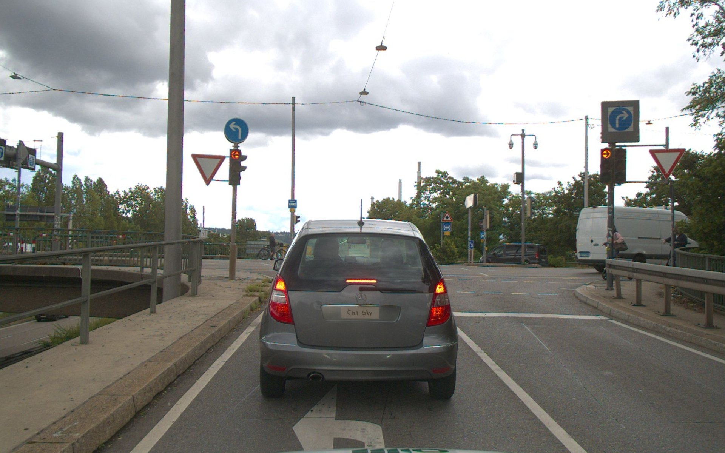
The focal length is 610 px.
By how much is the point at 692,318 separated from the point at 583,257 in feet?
49.5

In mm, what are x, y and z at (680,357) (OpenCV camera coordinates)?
(3888, 1596, 7601)

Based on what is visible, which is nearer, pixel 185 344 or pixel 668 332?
pixel 185 344

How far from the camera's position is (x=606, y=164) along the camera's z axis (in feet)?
50.5

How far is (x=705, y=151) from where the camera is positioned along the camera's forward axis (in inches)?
667

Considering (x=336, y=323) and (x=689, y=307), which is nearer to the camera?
(x=336, y=323)

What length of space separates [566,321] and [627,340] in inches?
73.1

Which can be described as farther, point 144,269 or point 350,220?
point 144,269

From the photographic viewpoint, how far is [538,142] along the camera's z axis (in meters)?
29.7

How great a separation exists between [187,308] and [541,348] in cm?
543

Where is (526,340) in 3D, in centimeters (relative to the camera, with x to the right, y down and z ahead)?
(218, 155, 843)

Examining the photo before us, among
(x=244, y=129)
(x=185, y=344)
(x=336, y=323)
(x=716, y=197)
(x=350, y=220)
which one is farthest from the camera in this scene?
(x=716, y=197)

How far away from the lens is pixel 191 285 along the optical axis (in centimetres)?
1342

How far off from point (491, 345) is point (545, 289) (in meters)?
9.35

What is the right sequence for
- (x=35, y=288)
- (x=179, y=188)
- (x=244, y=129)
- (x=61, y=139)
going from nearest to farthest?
(x=179, y=188) → (x=244, y=129) → (x=35, y=288) → (x=61, y=139)

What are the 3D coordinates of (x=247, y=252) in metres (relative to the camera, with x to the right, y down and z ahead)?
(-8.10, 1.91, 41.01)

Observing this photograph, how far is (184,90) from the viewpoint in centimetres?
1168

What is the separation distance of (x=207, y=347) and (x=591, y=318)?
7.14 metres

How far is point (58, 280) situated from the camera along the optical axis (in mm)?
17333

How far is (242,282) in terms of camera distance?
48.1ft

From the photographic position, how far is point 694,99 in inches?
793

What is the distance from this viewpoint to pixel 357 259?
24.6 feet

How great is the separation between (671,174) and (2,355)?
4314cm
